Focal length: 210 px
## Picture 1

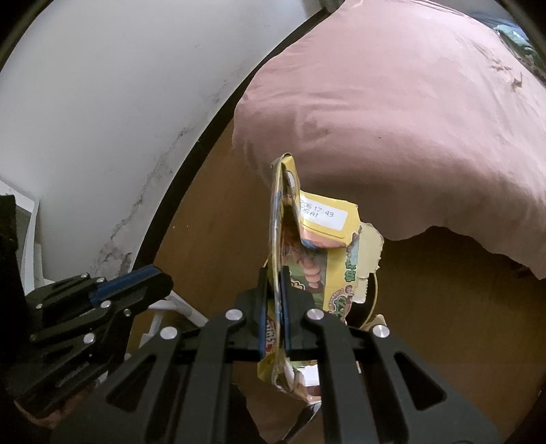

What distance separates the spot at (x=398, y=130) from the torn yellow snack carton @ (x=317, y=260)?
24.8 centimeters
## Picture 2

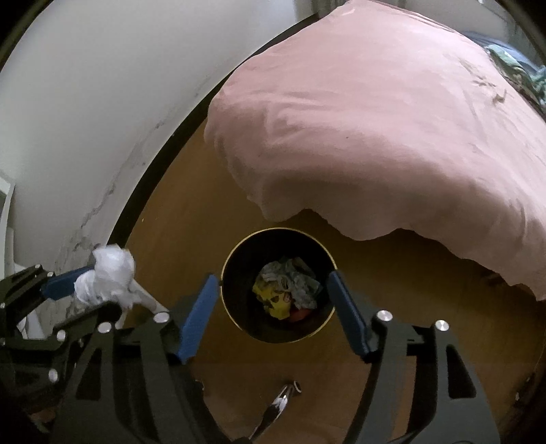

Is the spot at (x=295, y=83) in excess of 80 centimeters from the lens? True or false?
False
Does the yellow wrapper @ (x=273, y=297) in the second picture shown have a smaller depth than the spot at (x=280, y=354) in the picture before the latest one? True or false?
False
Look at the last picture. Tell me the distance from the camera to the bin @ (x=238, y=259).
45.5 centimeters
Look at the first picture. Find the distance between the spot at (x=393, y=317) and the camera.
48.8 centimeters
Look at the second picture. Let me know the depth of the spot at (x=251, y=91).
35.3 centimeters
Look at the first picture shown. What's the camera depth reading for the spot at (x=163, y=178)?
83.9 centimeters
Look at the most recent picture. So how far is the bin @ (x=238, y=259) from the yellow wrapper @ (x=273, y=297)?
15.4 centimeters
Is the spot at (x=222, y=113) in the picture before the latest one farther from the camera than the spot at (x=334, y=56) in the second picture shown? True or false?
True
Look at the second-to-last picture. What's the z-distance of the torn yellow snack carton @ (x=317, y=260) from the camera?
13.2 centimeters
